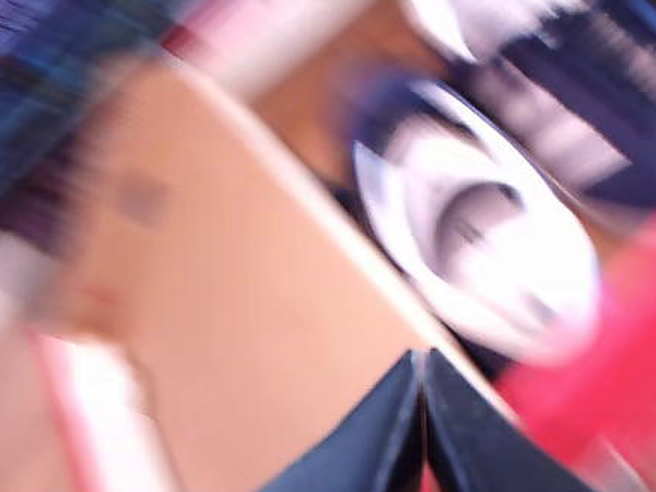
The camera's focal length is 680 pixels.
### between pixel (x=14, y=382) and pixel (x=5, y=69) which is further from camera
Pixel (x=14, y=382)

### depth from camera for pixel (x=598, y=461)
9.5 inches

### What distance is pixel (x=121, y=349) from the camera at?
19.2 inches

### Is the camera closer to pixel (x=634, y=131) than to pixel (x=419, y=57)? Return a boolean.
True

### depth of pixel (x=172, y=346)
16.7 inches

